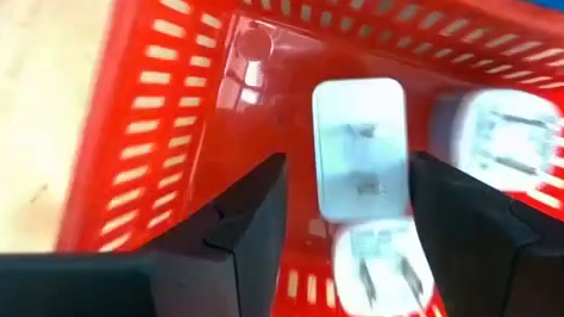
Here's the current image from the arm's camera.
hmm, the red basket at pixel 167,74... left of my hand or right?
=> left
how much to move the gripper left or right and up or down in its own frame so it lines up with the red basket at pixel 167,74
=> left by 5.5cm, up by 2.4cm
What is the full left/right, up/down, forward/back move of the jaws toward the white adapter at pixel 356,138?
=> left by 0.1cm, up by 1.2cm, back by 0.4cm
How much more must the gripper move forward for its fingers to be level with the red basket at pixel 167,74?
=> 1.3cm
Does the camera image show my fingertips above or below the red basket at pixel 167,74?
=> below
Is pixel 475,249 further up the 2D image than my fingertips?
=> no
